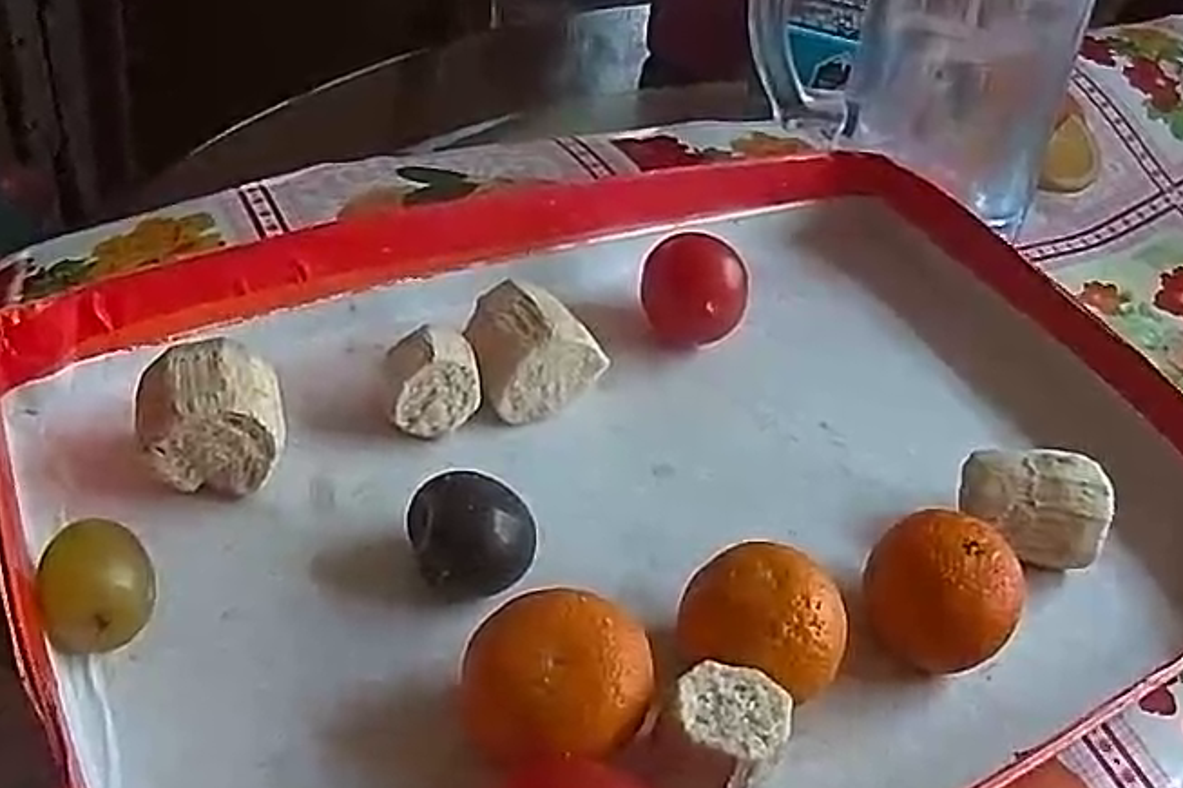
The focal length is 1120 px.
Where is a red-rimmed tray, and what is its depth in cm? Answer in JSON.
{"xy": [270, 772], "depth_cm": 20.9}
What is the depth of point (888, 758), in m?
0.217
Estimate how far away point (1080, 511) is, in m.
0.237
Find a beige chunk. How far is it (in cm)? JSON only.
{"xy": [211, 413], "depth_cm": 23.5}
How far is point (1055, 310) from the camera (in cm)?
30.1
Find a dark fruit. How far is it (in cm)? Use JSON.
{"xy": [471, 535], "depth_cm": 23.0}
